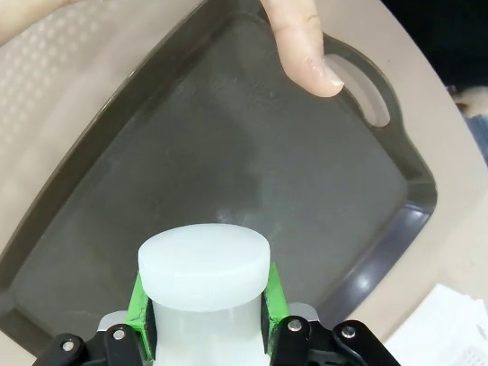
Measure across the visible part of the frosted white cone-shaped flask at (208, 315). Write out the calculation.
Physical size ≈ 4.1 cm
Endpoints: (155, 315), (260, 315)
Size in the image = 260 - 155 = 105 px
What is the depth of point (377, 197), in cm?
28.0
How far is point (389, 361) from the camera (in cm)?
8.0
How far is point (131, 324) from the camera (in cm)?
11.0
